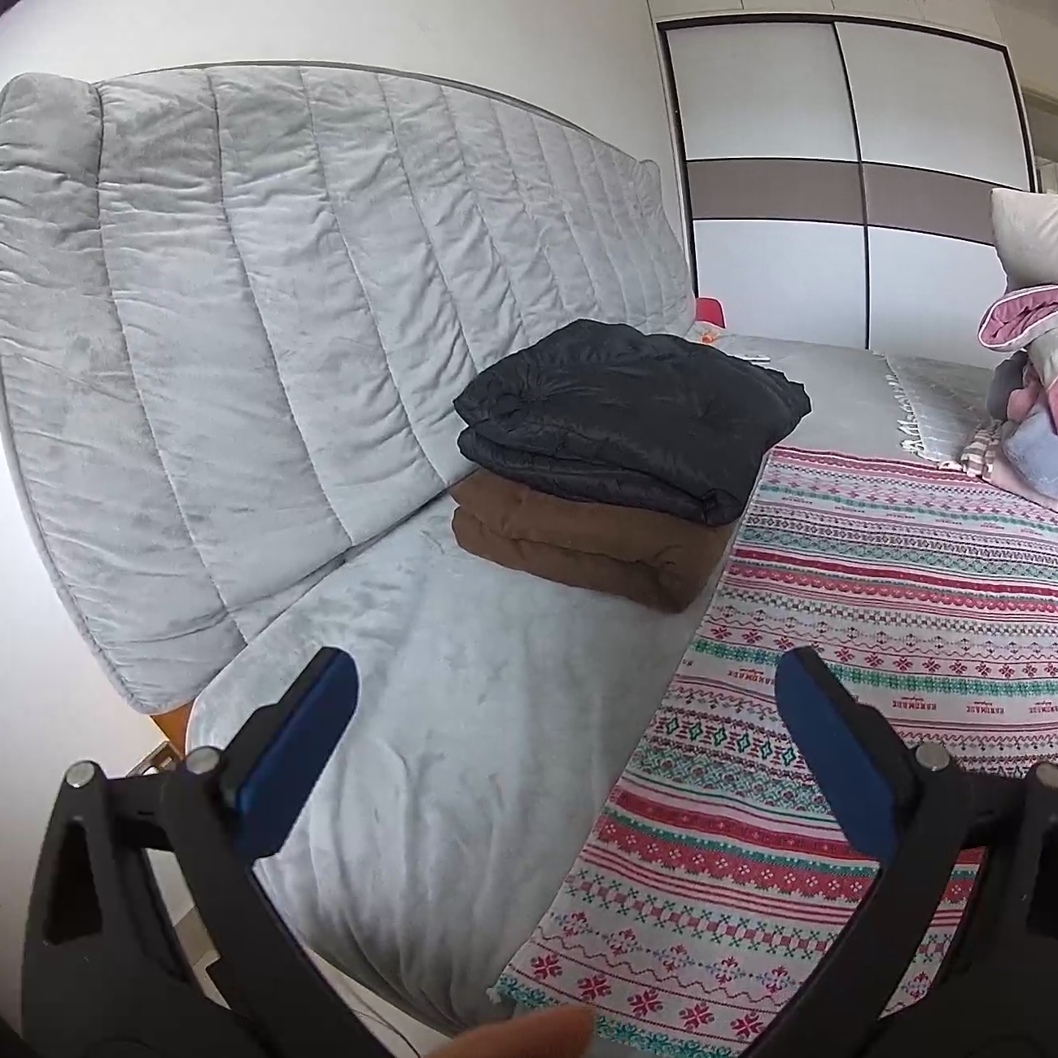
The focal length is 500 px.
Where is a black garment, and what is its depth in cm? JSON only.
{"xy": [608, 413], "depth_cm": 44.7}
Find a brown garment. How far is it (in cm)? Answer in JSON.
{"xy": [657, 560], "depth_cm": 42.5}
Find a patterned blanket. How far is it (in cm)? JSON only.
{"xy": [960, 608], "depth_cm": 38.8}
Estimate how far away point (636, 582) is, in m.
0.448
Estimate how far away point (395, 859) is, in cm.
24.3
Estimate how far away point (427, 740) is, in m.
0.326
